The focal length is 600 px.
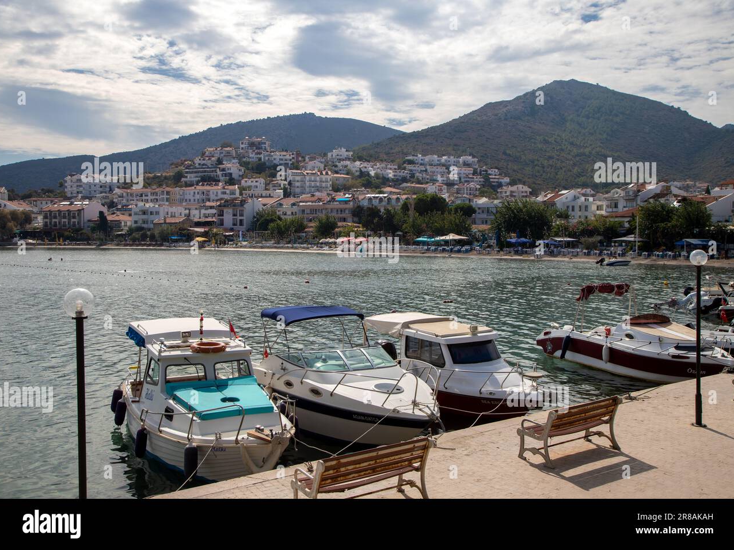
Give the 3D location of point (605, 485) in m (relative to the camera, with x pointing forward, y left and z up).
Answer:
(8.70, -3.49, -3.07)

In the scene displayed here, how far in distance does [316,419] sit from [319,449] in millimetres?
1242

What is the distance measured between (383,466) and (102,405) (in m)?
12.5

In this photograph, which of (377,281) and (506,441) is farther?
(377,281)

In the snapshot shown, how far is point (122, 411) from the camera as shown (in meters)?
14.7

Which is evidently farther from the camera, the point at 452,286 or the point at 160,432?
the point at 452,286

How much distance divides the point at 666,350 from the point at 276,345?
49.4 feet

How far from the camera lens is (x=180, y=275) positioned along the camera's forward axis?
218 ft

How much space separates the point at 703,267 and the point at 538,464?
7801cm

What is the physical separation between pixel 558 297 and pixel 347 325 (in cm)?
1900

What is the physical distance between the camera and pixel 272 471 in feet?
30.3

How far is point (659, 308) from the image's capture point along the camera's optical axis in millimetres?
36786

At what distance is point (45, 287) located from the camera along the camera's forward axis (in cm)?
5304

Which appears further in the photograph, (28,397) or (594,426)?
(28,397)

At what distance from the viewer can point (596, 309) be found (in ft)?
118

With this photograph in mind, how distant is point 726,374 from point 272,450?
13.2 metres

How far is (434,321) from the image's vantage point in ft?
58.3

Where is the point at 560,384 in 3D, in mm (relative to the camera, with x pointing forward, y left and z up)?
(19881, -6452, -3659)

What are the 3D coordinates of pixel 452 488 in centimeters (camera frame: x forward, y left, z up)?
(851, -122, -305)

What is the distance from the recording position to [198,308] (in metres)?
38.6

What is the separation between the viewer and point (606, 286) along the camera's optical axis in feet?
73.8
